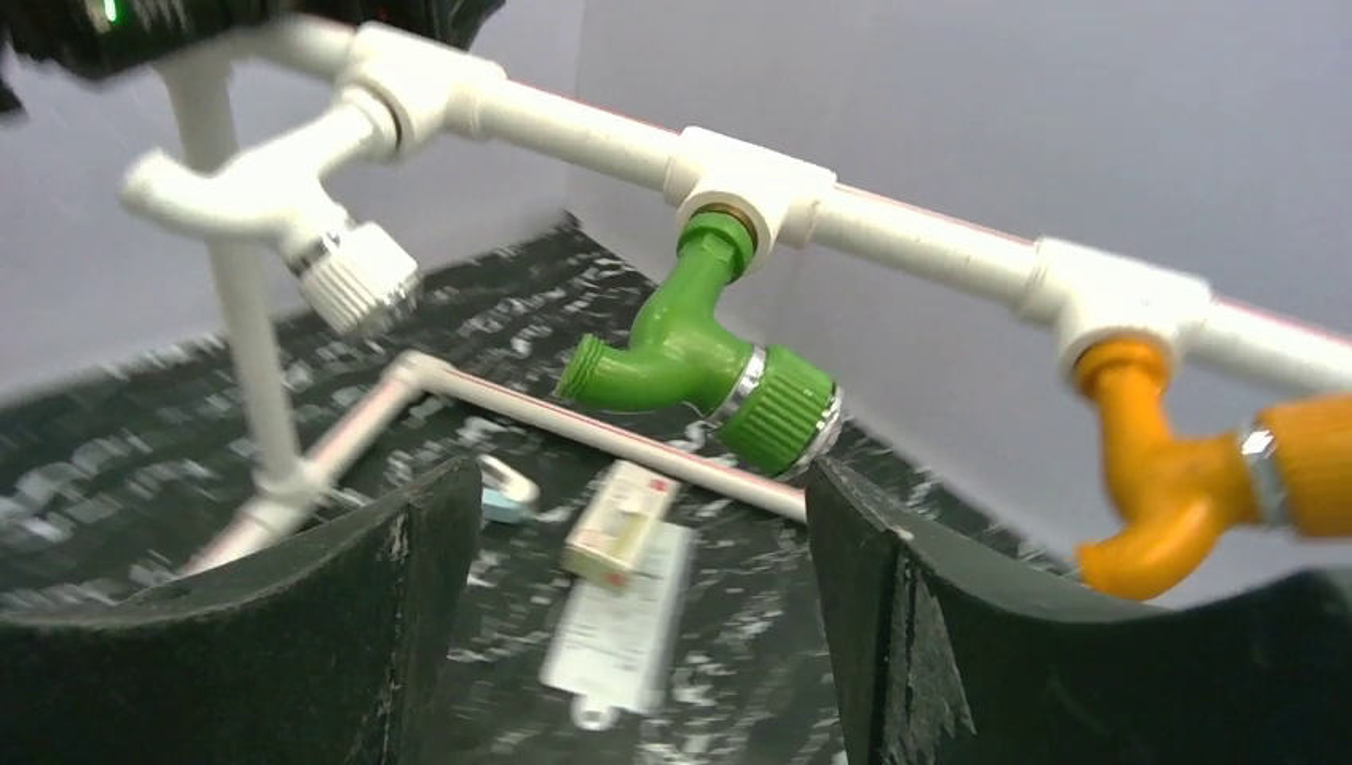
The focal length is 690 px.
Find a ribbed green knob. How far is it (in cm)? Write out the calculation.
Pixel: (767, 434)
Endpoints: (749, 462), (809, 364)
Apparent span = √((809 - 749)² + (462 - 364)²) = 115 px
Physical span ≈ 3.5 cm
Distance from the camera = focal length · physical span / apparent span = 690 · 3.5 / 115 = 21.0 cm
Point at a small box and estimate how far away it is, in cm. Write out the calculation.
Pixel: (635, 494)
Endpoints: (586, 507), (648, 540)
Apparent span = √((648 - 586)² + (540 - 507)²) = 70 px
Physical span ≈ 5.7 cm
Distance from the camera = focal length · physical span / apparent span = 690 · 5.7 / 70 = 56.2 cm
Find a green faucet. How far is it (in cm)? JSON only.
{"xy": [753, 386], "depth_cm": 20.7}
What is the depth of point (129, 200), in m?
0.204
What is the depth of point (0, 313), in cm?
60.2
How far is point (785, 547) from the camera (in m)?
0.634
